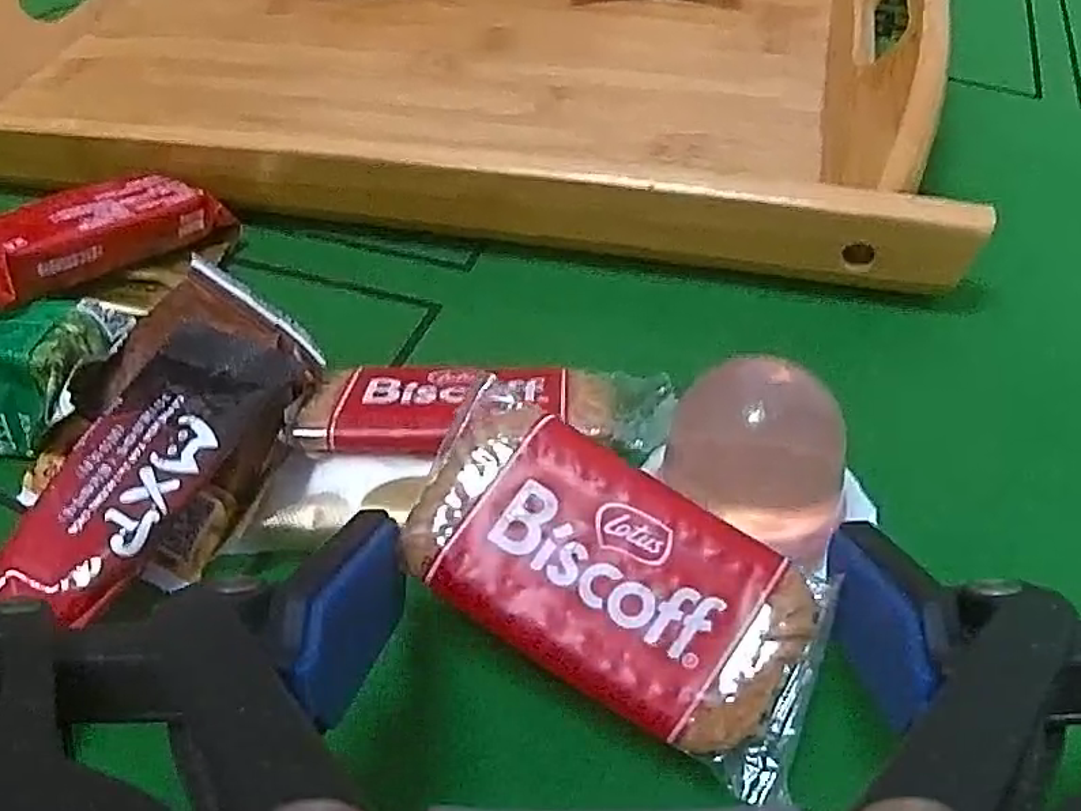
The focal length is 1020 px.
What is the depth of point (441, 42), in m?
0.344
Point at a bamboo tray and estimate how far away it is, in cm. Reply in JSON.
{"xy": [731, 125], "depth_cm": 29.7}
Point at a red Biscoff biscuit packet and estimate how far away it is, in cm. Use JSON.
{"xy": [670, 617], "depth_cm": 13.3}
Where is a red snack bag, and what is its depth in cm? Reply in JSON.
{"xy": [72, 237], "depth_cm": 22.5}
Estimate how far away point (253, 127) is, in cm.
30.1
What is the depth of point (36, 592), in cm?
15.6
